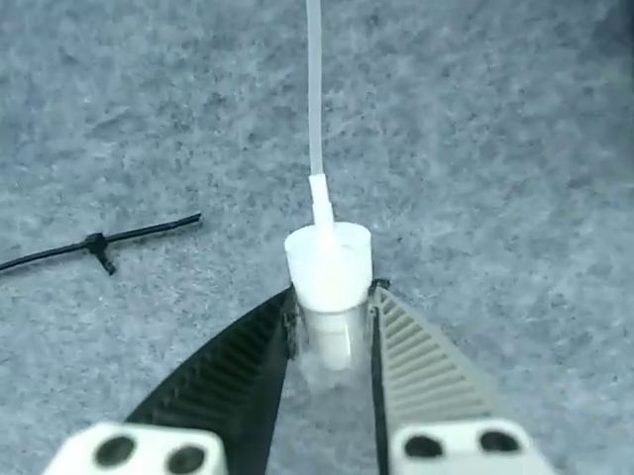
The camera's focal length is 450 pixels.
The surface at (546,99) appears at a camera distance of 10.9 centimeters.
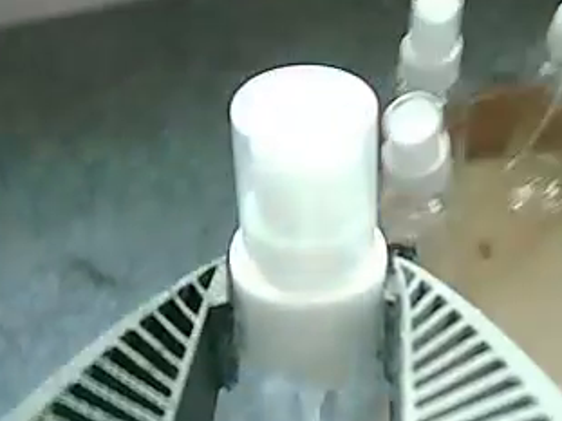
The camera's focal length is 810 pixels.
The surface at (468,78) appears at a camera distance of 45.2 centimeters.
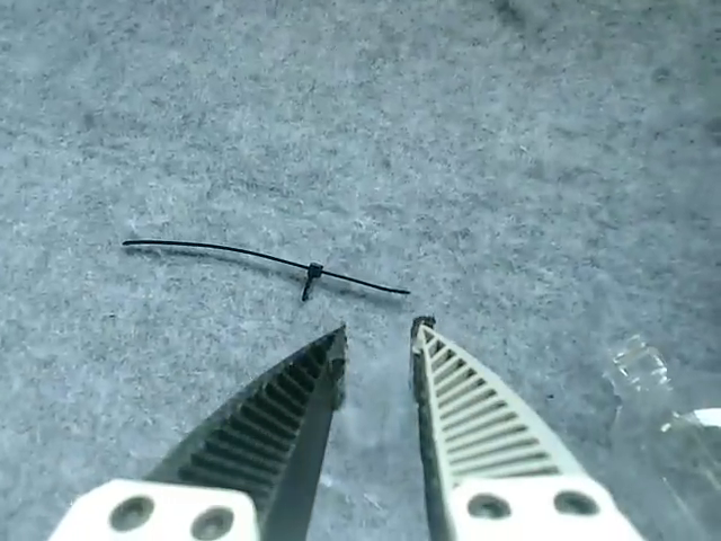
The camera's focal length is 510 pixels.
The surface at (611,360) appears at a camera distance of 16.5 centimeters.
